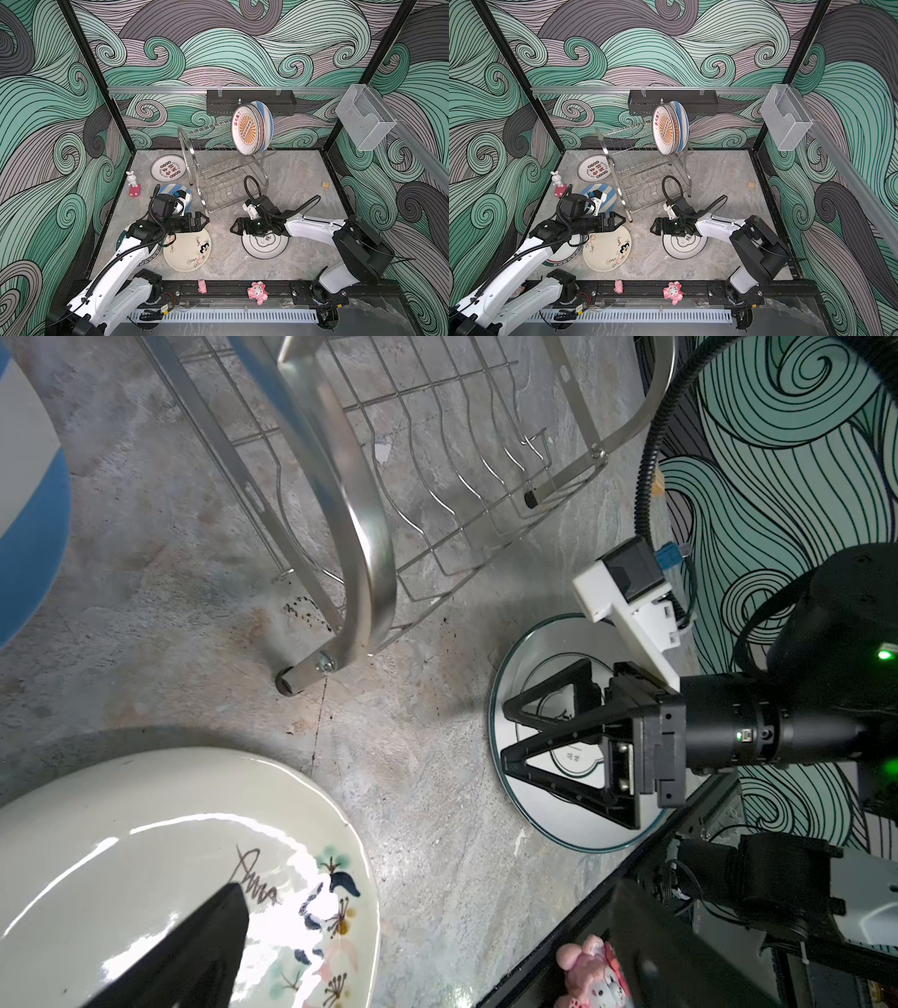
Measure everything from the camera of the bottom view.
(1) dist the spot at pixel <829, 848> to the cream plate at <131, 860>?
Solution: Approximately 54.1 cm.
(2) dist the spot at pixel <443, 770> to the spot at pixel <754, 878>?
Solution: Approximately 34.9 cm.
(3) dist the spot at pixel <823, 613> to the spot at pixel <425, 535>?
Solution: Approximately 23.7 cm.
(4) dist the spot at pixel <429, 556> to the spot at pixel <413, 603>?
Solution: Approximately 4.2 cm.
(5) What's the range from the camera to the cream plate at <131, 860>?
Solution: Approximately 15.8 cm.
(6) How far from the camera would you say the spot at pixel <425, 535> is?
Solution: Approximately 30.1 cm.
